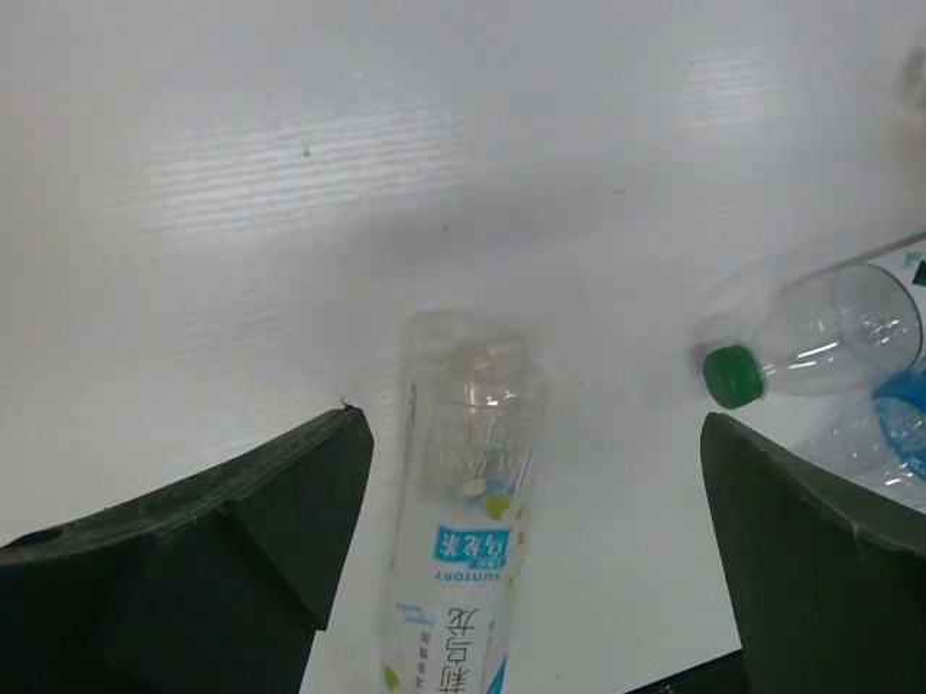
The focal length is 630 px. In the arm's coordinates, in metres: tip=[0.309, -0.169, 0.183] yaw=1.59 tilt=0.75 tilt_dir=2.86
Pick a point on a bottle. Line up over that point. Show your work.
Bottle: at (883, 311)
Spot straight below the gripper: (455, 326)
Error right in the picture: about 0.212 m
Error up in the picture: about 0.008 m
Picture right, in the arm's axes = (cos(yaw), sin(yaw)) = (cos(1.59), sin(1.59)) = (-0.019, 1.000)
Picture up, in the arm's axes = (-sin(yaw), cos(yaw)) = (-1.000, -0.019)
Move = error right * picture right + error up * picture up = 0.212 * (-0.019, 1.000) + 0.008 * (-1.000, -0.019) = (-0.012, 0.212) m
Goal = tip + move = (0.309, -0.169) + (-0.012, 0.212) = (0.297, 0.043) m
Distance to move = sqrt((-0.012)^2 + 0.212^2) = 0.212 m
Already lined up (within 0.02 m)? 0.212 >= 0.02, so no
